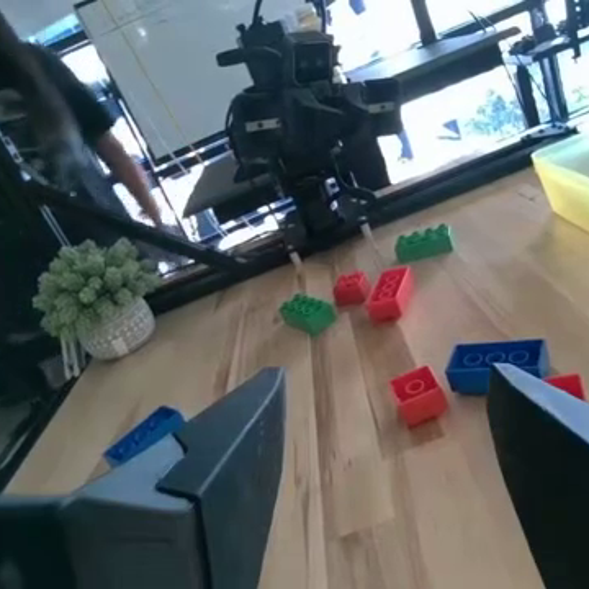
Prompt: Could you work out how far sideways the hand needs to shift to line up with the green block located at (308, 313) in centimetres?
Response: 4.7 centimeters left

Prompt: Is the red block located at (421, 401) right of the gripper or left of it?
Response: Right

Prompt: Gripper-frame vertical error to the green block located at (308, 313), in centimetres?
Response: 15.3 centimeters down

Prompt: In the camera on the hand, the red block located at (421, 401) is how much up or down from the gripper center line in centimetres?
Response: 13.7 centimeters down

